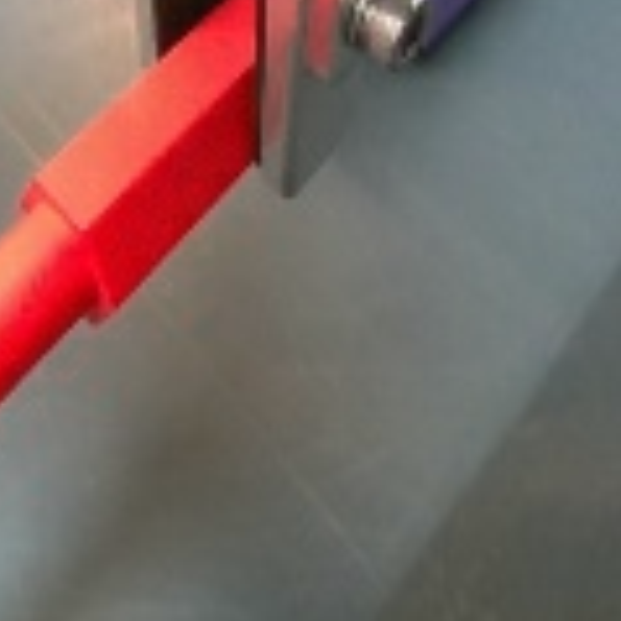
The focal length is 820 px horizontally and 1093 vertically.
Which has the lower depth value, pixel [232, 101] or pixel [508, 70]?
Pixel [232, 101]

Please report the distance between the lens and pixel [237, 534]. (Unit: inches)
About 6.9 in

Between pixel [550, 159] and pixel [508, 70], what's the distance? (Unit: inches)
About 1.0 in

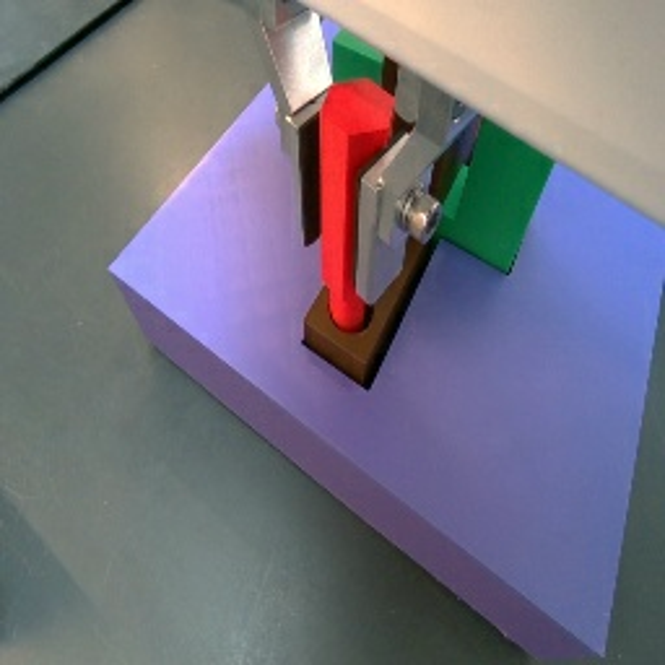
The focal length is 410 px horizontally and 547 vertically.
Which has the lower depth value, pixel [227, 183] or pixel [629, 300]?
Pixel [629, 300]

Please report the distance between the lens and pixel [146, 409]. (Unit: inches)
About 8.8 in

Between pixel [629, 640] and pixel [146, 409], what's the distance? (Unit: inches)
About 9.8 in

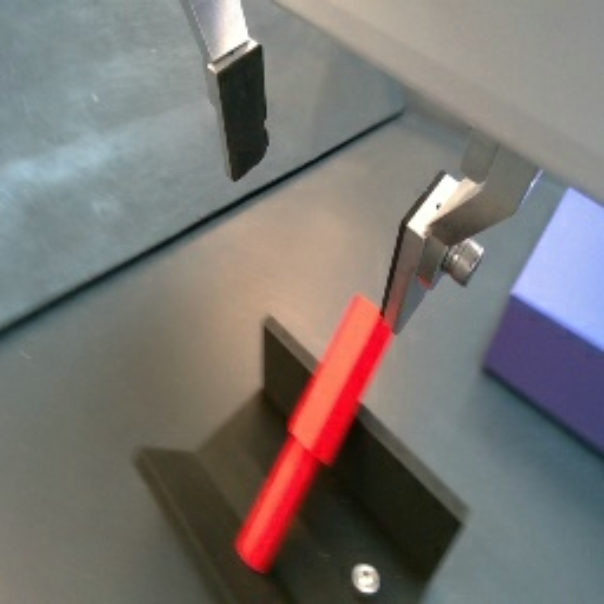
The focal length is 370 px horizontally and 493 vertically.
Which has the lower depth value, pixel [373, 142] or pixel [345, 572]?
Pixel [345, 572]

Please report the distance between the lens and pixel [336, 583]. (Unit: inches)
About 6.6 in

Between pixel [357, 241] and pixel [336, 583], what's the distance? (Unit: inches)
About 8.9 in

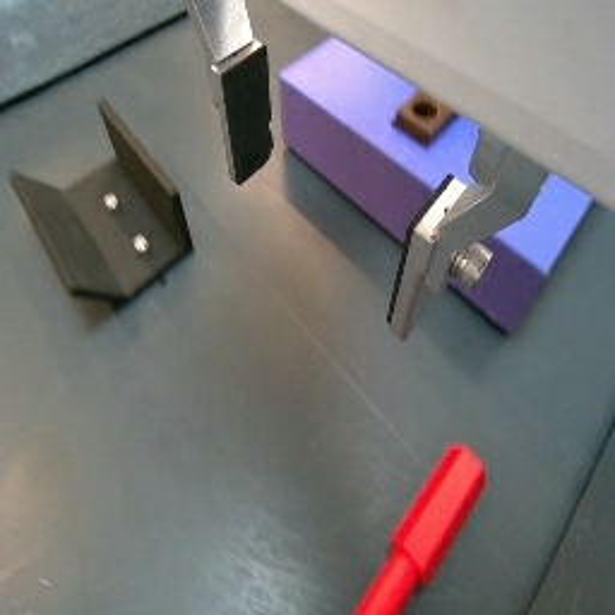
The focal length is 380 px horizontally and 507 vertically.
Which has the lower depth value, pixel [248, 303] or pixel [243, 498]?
Pixel [243, 498]

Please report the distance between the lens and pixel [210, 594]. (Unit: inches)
About 7.6 in

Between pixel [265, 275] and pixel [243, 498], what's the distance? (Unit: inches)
About 4.9 in

